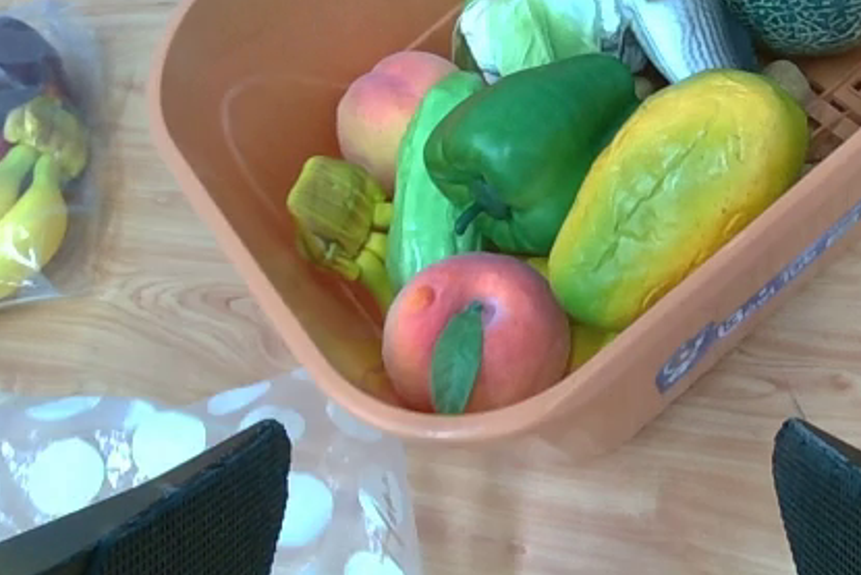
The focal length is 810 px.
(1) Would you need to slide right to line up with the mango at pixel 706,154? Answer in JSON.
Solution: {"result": true}
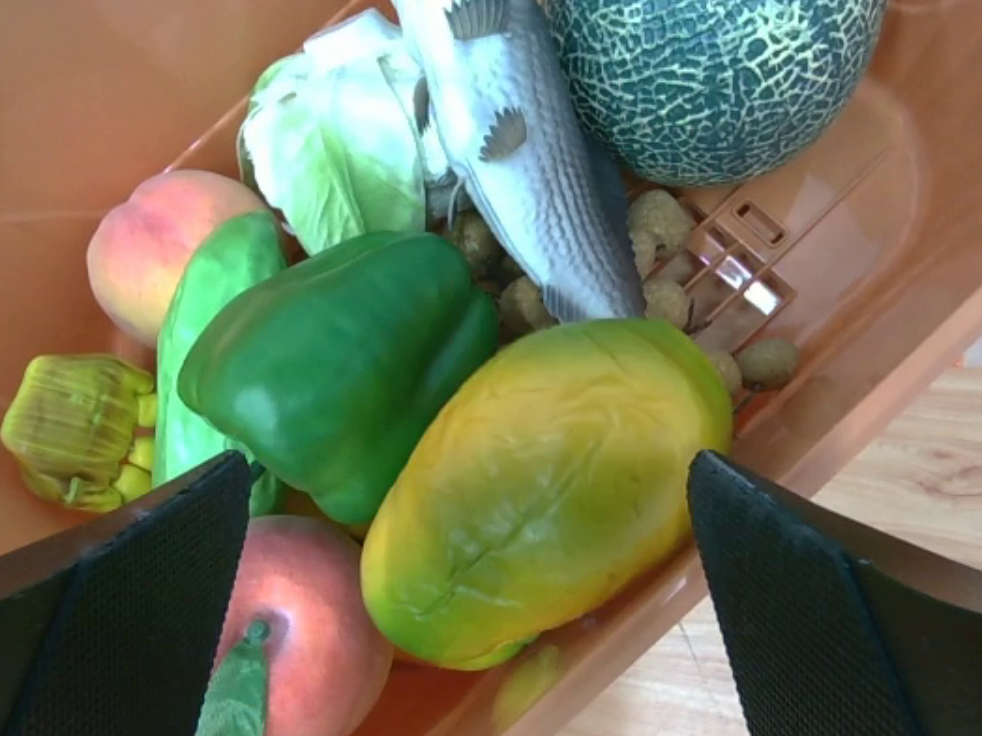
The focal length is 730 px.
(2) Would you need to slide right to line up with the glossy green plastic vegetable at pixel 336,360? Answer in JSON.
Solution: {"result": false}
